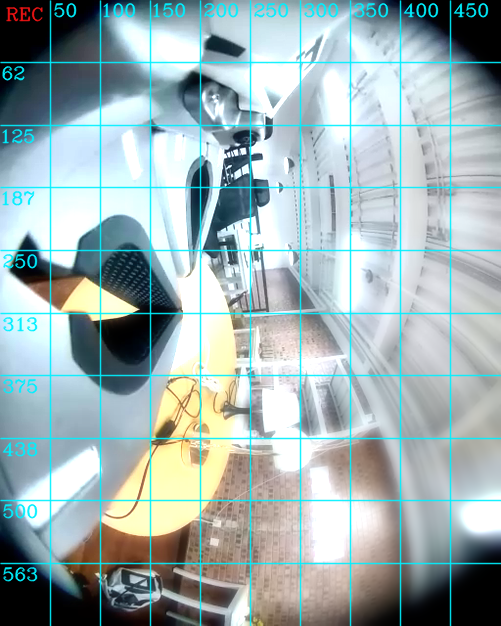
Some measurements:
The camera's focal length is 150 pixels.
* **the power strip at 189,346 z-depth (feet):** 1.3
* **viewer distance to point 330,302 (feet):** 11.4
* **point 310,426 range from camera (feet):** 5.1
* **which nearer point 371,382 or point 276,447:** point 276,447
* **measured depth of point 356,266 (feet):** 6.1
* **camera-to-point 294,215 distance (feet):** 15.7
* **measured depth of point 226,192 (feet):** 4.0
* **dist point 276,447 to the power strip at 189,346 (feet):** 1.2
